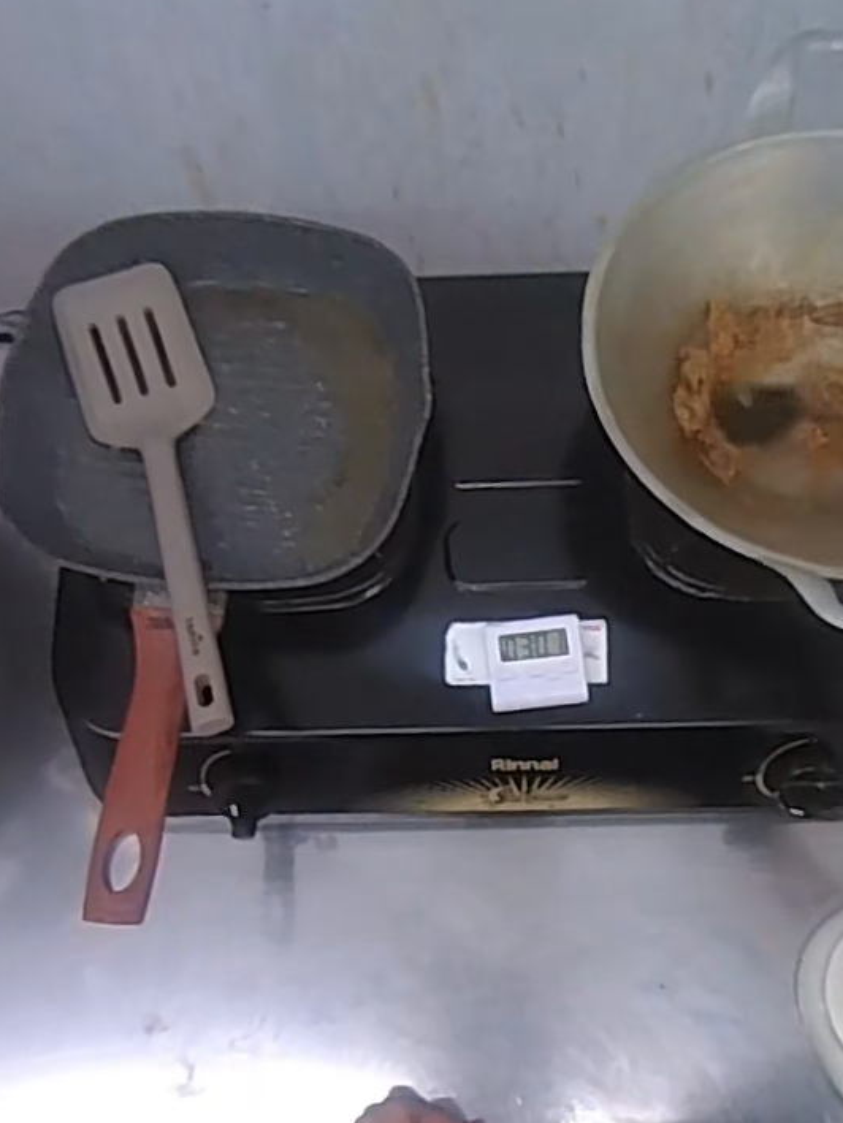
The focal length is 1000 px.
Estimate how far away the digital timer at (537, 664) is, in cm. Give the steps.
Edges: (487, 664), (585, 664)
True span ≈ 5.9 cm
Span in pixels = 585 − 487 = 98 px
Distance = focal length × true span / span in pixels = 1000 × 5.9 / 98 = 60.2 cm
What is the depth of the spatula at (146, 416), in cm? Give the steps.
Edges: (80, 282), (229, 730)
True span ≈ 26.7 cm
Span in pixels = √((229 − 80)² + (730 − 282)²) = 472 px
Distance = focal length × true span / span in pixels = 1000 × 26.7 / 472 = 56.6 cm
